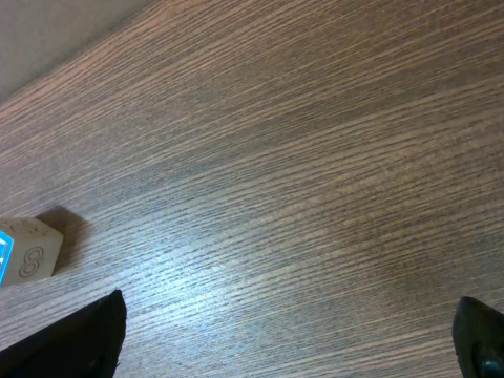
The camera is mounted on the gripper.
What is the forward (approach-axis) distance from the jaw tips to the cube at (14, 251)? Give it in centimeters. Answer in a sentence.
In the pointing direction, the distance still to close between the jaws and the cube at (14, 251) is 7.4 cm.
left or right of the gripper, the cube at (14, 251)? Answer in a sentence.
To grasp the cube at (14, 251), the jaws have to slide left.
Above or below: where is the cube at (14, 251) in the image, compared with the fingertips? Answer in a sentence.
In the image, the cube at (14, 251) is above the fingertips.
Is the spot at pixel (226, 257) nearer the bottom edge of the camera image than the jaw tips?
No.
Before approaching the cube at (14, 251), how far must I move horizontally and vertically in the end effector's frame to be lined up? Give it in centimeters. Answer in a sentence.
It's 14.5 cm left and 3.3 cm down in the gripper's frame.
